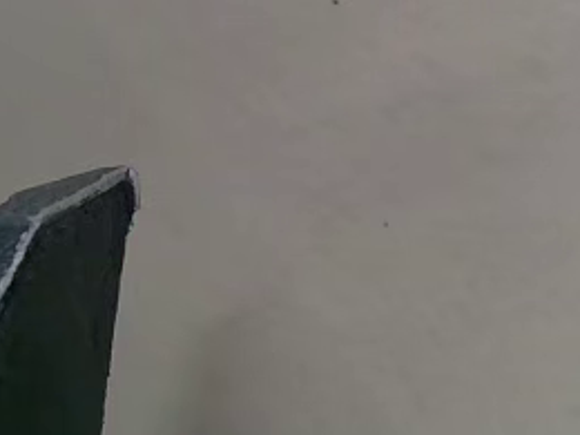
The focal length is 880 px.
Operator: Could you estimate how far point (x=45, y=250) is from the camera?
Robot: Estimated at 0.079 m.
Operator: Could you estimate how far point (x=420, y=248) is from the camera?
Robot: Estimated at 0.146 m.
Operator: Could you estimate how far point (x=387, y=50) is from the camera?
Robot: Estimated at 0.165 m.
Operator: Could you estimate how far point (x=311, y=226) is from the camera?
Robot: Estimated at 0.147 m.
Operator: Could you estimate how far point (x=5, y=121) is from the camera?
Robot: Estimated at 0.151 m.
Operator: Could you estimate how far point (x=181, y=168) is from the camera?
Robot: Estimated at 0.150 m.
